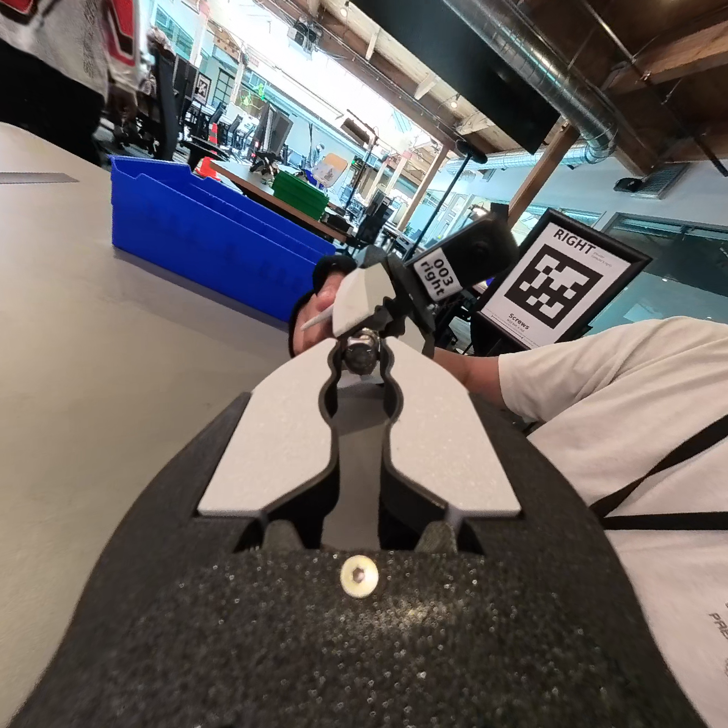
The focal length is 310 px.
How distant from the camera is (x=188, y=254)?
39.7cm

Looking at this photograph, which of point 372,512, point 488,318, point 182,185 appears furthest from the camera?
point 488,318

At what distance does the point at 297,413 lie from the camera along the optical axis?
3.41 inches

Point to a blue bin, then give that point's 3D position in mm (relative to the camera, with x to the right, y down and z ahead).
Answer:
[204,232], at (-198, -163, 379)

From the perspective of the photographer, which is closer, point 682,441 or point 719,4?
point 682,441

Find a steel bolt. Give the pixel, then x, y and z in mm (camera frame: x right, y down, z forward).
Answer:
[359, 356], at (-2, -3, 135)

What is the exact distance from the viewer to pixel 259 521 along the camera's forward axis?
6.2cm

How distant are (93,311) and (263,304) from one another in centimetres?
19.5

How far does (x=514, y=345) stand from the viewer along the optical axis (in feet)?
2.728

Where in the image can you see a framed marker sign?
(551, 287)

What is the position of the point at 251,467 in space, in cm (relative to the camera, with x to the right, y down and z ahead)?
(-2.6, 2.4, 7.1)

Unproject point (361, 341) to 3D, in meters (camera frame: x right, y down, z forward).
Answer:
(-0.001, -0.010, 0.136)

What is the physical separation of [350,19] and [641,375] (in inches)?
280.55

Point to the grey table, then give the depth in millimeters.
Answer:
(98, 354), 247 millimeters

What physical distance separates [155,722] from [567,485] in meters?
0.078

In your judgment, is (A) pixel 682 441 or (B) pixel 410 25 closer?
(A) pixel 682 441

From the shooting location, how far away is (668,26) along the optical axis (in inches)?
103.58

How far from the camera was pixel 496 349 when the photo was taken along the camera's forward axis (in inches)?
33.62

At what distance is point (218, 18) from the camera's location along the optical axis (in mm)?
4941

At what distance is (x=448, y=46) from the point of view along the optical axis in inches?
124.07

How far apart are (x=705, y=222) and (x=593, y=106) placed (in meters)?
1.603
